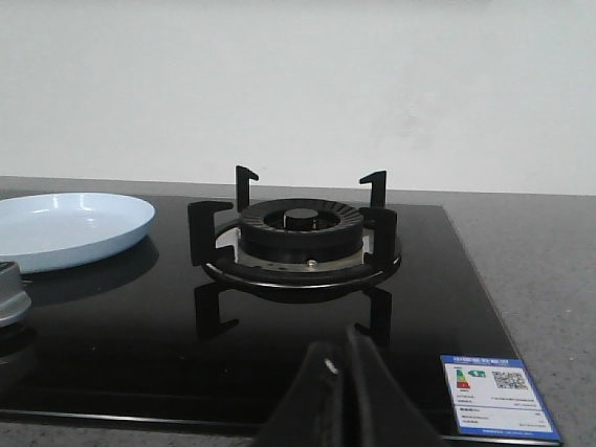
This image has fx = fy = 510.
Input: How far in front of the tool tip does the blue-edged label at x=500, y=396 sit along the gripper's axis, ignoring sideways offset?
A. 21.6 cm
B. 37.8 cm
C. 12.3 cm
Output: C
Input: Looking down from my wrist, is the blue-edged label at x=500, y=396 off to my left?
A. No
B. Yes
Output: A
